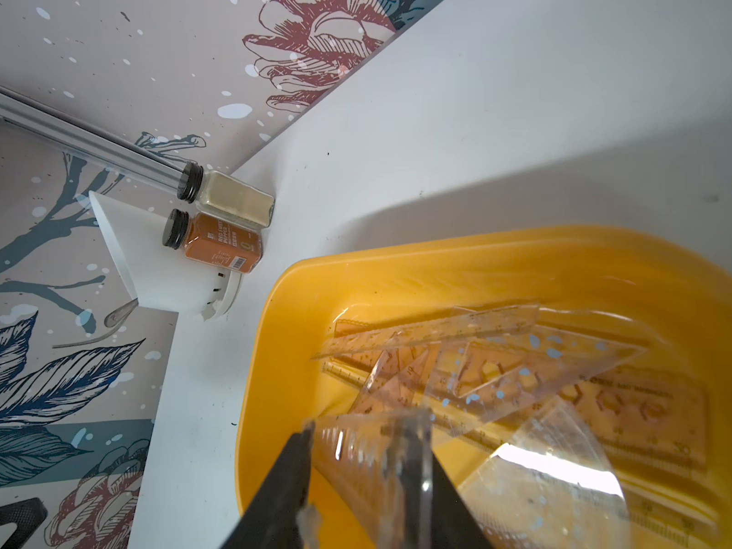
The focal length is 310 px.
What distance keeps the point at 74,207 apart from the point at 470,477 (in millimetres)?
712

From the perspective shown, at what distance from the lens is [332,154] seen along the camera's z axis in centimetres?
33.7

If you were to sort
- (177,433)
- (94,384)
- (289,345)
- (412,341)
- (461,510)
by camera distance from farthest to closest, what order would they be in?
(94,384) → (177,433) → (289,345) → (412,341) → (461,510)

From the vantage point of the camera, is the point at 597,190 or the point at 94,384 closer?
the point at 597,190

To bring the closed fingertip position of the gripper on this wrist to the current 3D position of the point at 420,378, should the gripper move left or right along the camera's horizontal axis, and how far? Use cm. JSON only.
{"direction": "right", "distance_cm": 3.7}

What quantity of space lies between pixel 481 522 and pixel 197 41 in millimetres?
520

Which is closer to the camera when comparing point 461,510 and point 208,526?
point 461,510

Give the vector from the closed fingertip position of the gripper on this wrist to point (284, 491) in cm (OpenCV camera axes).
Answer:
(-1.4, -0.4, -2.6)

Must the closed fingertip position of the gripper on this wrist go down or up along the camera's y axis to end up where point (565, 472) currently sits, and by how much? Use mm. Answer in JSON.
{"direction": "down", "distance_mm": 26}

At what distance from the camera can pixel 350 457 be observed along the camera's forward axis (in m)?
0.085

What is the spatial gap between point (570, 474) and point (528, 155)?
0.156m

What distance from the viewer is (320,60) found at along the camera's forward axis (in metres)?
0.386

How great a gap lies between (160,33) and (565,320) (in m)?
0.515

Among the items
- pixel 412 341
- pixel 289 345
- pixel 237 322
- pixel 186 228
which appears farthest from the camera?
pixel 237 322

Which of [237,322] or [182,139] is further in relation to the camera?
[182,139]

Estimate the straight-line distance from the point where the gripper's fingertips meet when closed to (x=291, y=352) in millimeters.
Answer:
147

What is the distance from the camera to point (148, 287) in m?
0.342

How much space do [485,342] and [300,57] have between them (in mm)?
390

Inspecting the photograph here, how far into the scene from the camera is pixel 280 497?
0.223ft

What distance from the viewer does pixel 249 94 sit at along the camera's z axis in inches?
17.48

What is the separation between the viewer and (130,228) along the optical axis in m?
0.330

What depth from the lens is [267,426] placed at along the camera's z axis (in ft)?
0.703

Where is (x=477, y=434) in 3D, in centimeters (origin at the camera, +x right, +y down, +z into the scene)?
(5.6, 7.5, 16.0)

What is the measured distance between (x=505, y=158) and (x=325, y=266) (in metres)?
0.131

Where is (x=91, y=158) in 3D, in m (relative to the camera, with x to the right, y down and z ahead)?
(-0.508, -0.199, 0.541)

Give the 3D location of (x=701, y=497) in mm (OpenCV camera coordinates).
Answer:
(115, 72, 113)

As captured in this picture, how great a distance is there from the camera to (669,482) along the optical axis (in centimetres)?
11.8
